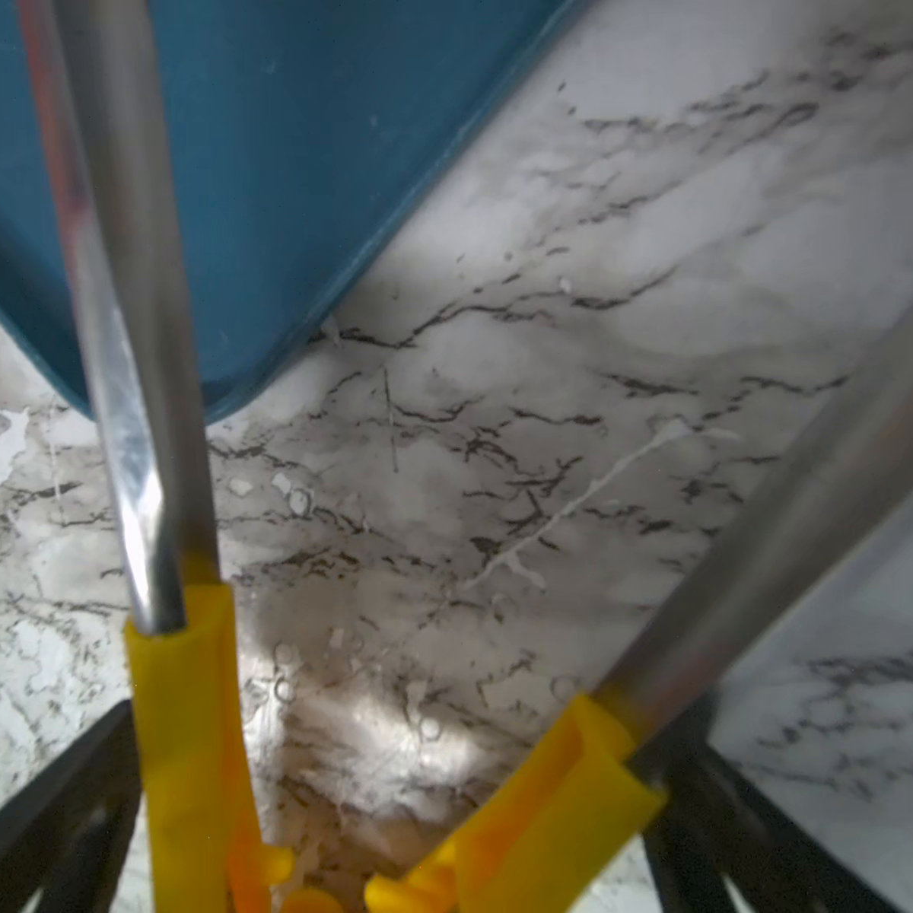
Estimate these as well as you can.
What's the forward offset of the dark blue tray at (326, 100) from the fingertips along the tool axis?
About 0.050 m
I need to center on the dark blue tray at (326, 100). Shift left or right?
Left
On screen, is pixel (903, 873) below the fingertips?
Yes
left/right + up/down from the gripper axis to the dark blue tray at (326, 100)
0.012 m left / 0.099 m up
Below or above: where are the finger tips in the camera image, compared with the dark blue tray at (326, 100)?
Below
